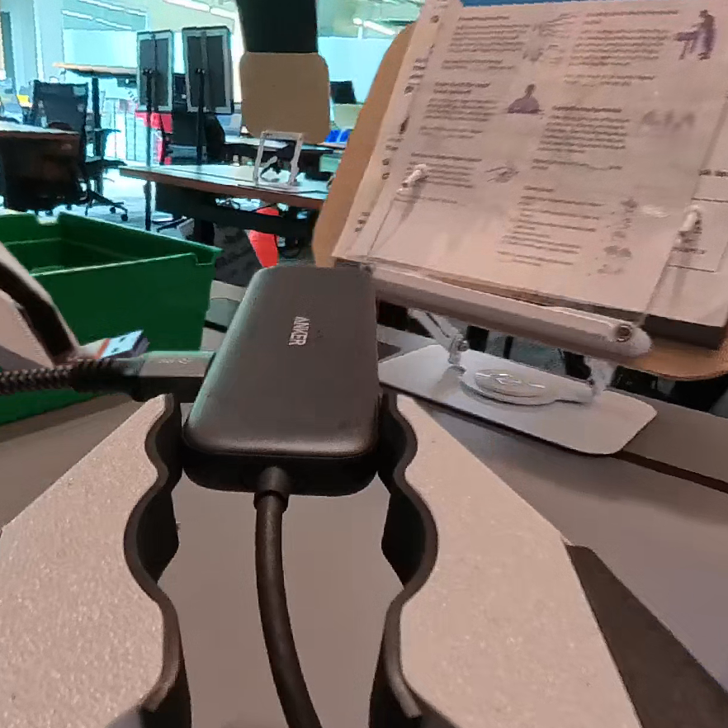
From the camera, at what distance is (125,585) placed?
0.078 metres

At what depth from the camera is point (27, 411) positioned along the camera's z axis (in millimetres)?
438

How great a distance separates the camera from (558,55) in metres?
0.545

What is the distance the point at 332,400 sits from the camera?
0.454 feet

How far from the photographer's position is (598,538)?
0.406 m

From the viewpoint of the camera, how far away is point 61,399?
46.3 centimetres

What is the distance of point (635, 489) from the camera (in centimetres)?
47.8

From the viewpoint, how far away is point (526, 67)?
0.553m
